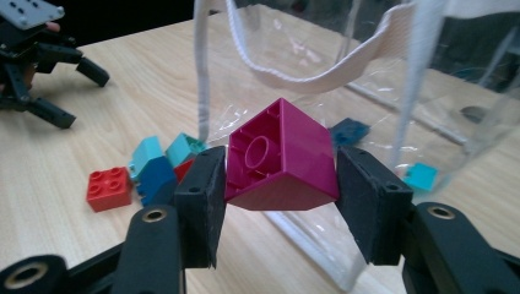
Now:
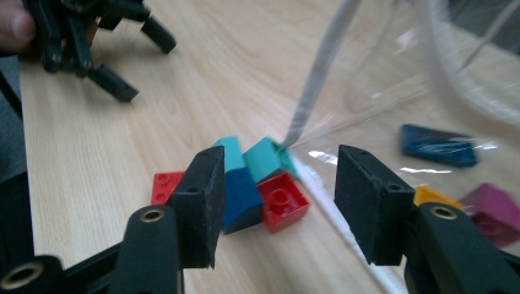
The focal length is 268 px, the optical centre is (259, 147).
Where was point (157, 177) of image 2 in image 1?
[92, 175]
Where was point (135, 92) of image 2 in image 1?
[73, 118]
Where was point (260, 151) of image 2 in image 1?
[177, 144]
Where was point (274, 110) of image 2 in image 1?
[196, 117]
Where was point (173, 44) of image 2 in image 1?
[107, 78]
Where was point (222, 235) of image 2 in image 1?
hidden
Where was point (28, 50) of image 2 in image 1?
out of view
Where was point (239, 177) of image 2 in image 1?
[158, 163]
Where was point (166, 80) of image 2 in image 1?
[102, 107]
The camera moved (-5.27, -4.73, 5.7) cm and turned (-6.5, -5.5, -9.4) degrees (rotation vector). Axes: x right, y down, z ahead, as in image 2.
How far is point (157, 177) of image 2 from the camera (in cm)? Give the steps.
In image 1: (92, 175)
Lens distortion: small
With the camera's turn undone = (92, 175) rotated by (6.5, 5.5, 9.4) degrees = (126, 120)
Shift in y = 120 - 177 = -57 px
Pixels from centre = 120 - 147 = -27 px
Depth = (focal length * move down - pixels from centre * move ahead) / shift = (268 * (-4.73) - (-27) * 5.7) / (-57) = (-1267.64 - (-153.9)) / (-57) = -1113.74 / (-57) = 19.5 cm
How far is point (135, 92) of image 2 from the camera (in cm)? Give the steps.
In image 1: (73, 118)
Lens distortion: small
With the camera's turn undone = (73, 118) rotated by (6.5, 5.5, 9.4) degrees = (114, 62)
Shift in y = 62 - 92 = -30 px
Pixels from centre = 62 - 147 = -85 px
Depth = (focal length * move down - pixels from centre * move ahead) / shift = (268 * (-4.73) - (-85) * 5.7) / (-30) = (-1267.64 - (-484.5)) / (-30) = -783.14 / (-30) = 26.1 cm
